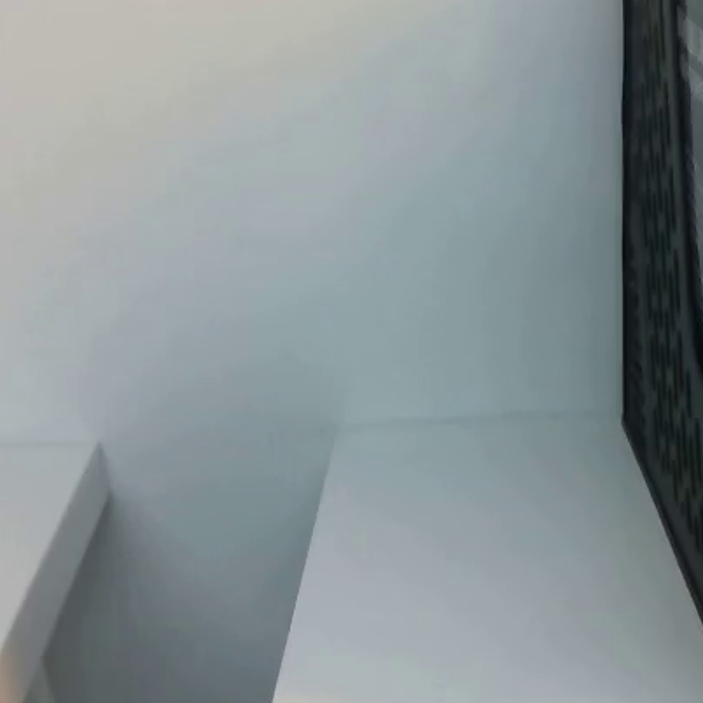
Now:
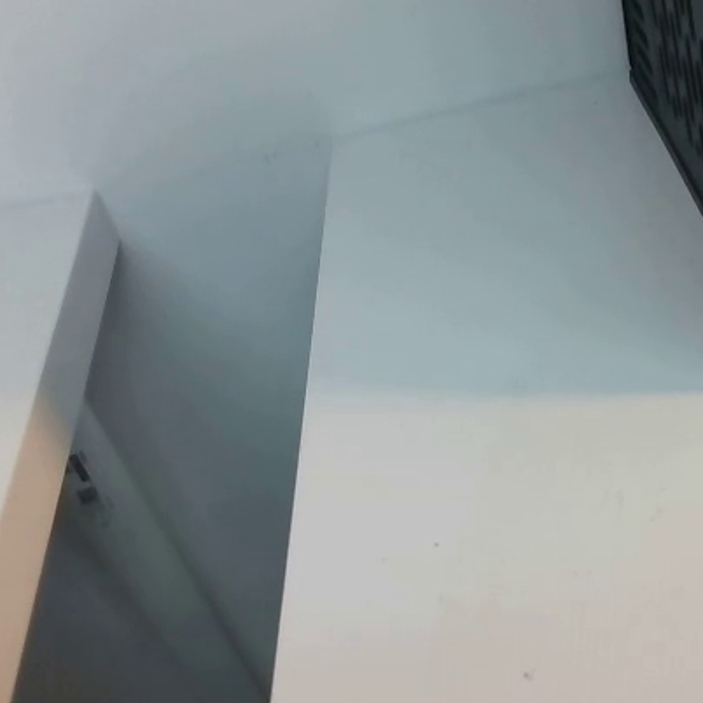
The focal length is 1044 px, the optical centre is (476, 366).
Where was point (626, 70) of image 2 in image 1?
[620, 413]
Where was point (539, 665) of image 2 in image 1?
out of view
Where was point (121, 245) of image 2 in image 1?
[110, 498]
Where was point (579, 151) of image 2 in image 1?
[570, 483]
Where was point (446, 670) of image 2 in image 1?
out of view
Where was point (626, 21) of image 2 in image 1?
[625, 372]
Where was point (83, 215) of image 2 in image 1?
[84, 467]
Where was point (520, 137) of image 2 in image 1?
[515, 459]
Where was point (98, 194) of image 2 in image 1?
[100, 447]
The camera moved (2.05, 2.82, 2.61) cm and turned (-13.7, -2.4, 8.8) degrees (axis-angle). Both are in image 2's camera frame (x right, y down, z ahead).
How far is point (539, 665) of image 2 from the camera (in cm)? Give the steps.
Same point in image 1: out of view, so can't triangulate
Estimated depth ~ 31.0 cm
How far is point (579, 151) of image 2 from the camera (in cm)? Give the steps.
Same point in image 1: (570, 483)
Lens distortion: small
Without the rotation = (570, 483) rotated by (13.7, 2.4, -8.8) degrees = (612, 214)
Shift in y = 214 - 151 = 63 px
Pixels from centre = 214 - 366 = -152 px
Depth = (focal length * move down - pixels from centre * move ahead) / shift = (1044 * 2.82 - (-152) * 2.61) / 63 = (2944.08 - (-396.72)) / 63 = 3340.8 / 63 = 53.0 cm
